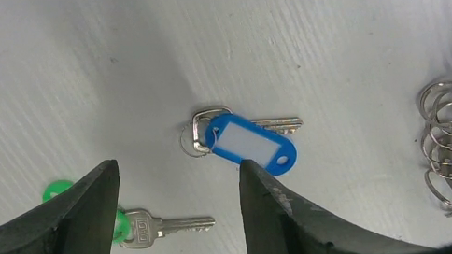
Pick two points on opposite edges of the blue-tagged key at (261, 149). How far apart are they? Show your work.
Real size ≈ 4.8 cm
Opposite edges: (208, 126), (294, 164)
Apparent size = √((294 − 208)² + (164 − 126)²) = 94 px
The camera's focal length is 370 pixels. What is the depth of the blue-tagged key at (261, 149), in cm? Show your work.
Distance = focal length × real size / apparent size = 370 × 4.8 / 94 = 18.9 cm
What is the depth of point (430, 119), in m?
0.175
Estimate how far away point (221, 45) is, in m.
0.160
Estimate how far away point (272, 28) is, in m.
0.158
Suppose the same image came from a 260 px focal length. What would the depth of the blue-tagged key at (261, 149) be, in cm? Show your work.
Distance = focal length × real size / apparent size = 260 × 4.8 / 94 = 13.3 cm
